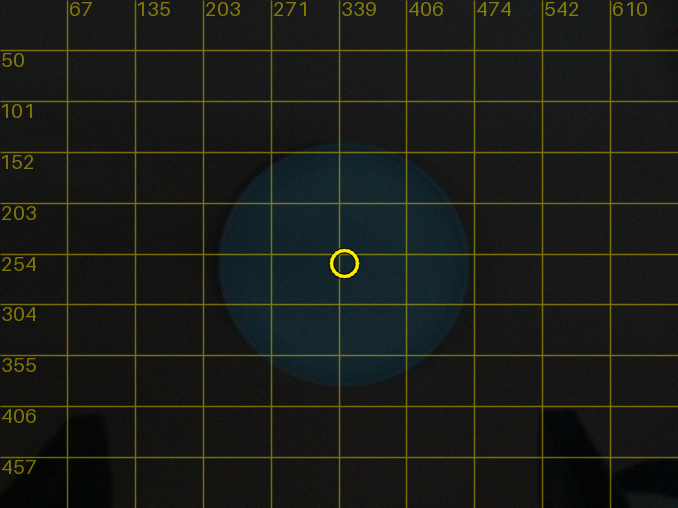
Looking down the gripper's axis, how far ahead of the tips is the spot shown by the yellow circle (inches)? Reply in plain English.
Approximately 17.1 in.
